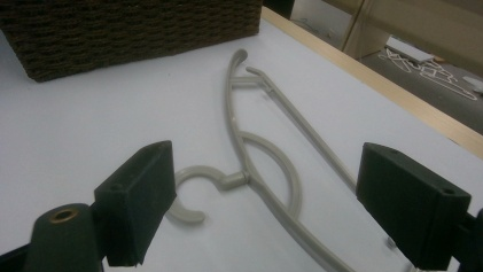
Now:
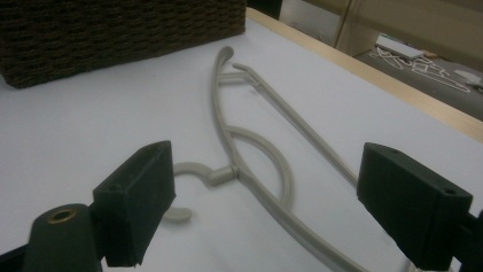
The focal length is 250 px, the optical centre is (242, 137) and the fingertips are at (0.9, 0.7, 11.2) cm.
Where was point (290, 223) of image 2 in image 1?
[297, 231]
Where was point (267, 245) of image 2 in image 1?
[275, 250]
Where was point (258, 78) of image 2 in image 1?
[271, 84]
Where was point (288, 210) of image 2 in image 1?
[295, 218]
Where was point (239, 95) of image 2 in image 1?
[251, 100]
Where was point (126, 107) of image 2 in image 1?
[141, 106]
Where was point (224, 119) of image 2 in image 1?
[237, 124]
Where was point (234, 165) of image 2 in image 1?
[246, 171]
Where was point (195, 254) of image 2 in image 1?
[207, 256]
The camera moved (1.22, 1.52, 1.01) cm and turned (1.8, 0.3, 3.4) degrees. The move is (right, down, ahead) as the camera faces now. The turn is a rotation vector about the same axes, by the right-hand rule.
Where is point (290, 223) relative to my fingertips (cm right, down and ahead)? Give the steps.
Same point in image 1: (297, 231)
Lens distortion: small
Without the rotation = (297, 231) rotated by (-1.8, -0.3, -3.4) degrees = (302, 237)
Disparity in y = 237 - 223 = 14 px
Pixels from centre = 237 - 137 = 100 px
Depth = (focal length × move down - pixels from centre × move ahead) / disparity = (250 × 1.52 - 100 × 1.01) / 14 = (380 - 101) / 14 = 279 / 14 = 19.9 cm
Right of the camera = (x - centre x) × depth / focal length = (290 - 242) × 19.9 / 250 = 3.8 cm
Down from the camera = (y - centre y) × depth / focal length = (223 - 137) × 19.9 / 250 = 6.8 cm
Offset = (right, down, depth) - fingertips = (3.8, 6.8, 19.9) - (0.9, 0.7, 11.2) = (2.9, 6.1, 8.7) cm
Between the fingers? no
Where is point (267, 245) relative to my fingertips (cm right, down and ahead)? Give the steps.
Same point in image 1: (275, 250)
Lens distortion: small
Without the rotation = (275, 250) rotated by (-1.8, -0.3, -3.4) degrees = (281, 257)
Disparity in x = 281 - 267 = 14 px
Pixels from centre = 281 - 242 = 39 px
Depth = (focal length × move right - pixels from centre × move ahead) / disparity = (250 × 1.22 - 39 × 1.01) / 14 = (305 - 39.39) / 14 = 265.61 / 14 = 19.0 cm
Right of the camera = (x - centre x) × depth / focal length = (267 - 242) × 19.0 / 250 = 1.9 cm
Down from the camera = (y - centre y) × depth / focal length = (245 - 137) × 19.0 / 250 = 8.2 cm
Offset = (right, down, depth) - fingertips = (1.9, 8.2, 19.0) - (0.9, 0.7, 11.2) = (1.0, 7.5, 7.8) cm
Between the fingers? no
